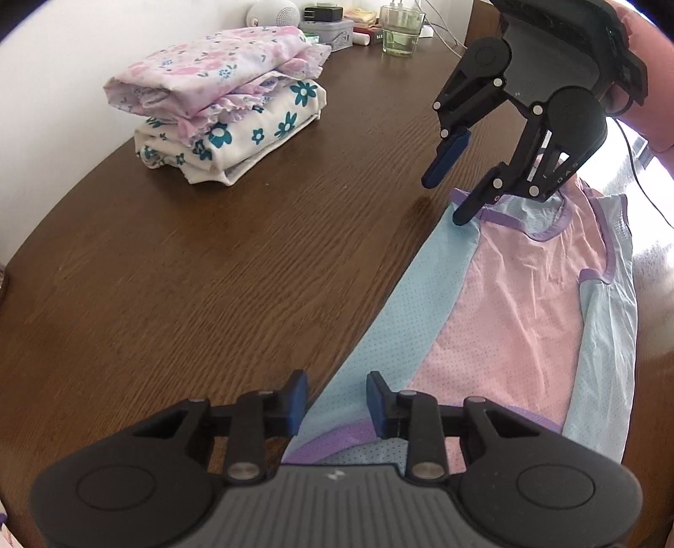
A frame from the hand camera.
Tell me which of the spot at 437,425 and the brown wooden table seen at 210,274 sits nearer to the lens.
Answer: Of the spot at 437,425 and the brown wooden table seen at 210,274, nearest the camera position is the spot at 437,425.
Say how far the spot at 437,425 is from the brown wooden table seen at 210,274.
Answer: The distance of the spot at 437,425 from the brown wooden table seen at 210,274 is about 0.176 metres.
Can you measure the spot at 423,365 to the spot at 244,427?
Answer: The real-world distance between the spot at 423,365 and the spot at 244,427 is approximately 0.123 metres.
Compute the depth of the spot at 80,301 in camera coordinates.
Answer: The spot at 80,301 lies at roughly 0.187 metres from the camera.
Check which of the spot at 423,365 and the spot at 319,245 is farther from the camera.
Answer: Checking the spot at 423,365 against the spot at 319,245, the farther from the camera turns out to be the spot at 319,245.
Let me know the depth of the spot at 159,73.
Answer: The spot at 159,73 appears at a camera distance of 0.154 metres.
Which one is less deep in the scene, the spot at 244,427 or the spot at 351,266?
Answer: Out of the spot at 244,427 and the spot at 351,266, closest to the camera is the spot at 244,427.
